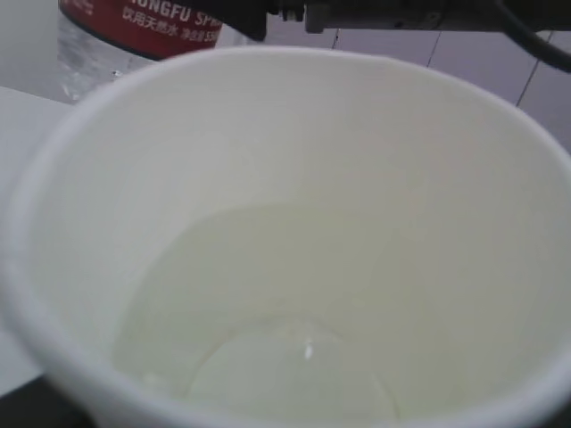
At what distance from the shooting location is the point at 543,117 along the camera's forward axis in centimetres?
134.1

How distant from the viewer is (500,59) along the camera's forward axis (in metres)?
1.325

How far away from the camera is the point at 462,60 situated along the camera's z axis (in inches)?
53.07
